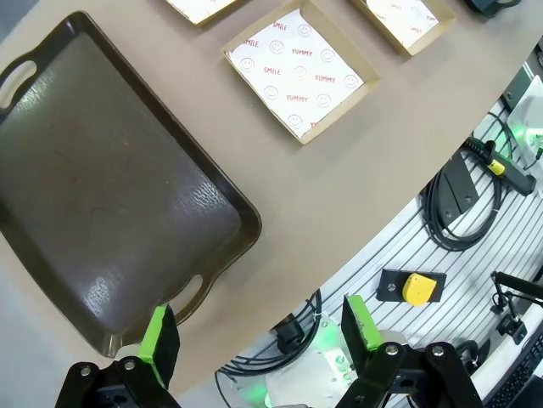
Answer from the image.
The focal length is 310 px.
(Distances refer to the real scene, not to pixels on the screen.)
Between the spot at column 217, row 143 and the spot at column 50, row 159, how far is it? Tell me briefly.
Roughly 22.4 centimeters in a straight line.
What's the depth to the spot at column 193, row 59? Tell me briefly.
Estimated at 33.7 centimeters.
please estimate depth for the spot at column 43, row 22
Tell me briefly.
Roughly 30.5 centimeters.
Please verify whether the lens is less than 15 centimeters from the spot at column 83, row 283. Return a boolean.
False
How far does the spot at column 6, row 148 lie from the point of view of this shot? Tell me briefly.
31.6 centimeters, roughly.
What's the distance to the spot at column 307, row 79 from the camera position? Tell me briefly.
Roughly 35.0 centimeters.
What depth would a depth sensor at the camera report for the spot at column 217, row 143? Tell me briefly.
I'd estimate 35.0 centimeters.
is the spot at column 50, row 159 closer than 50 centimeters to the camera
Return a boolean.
True
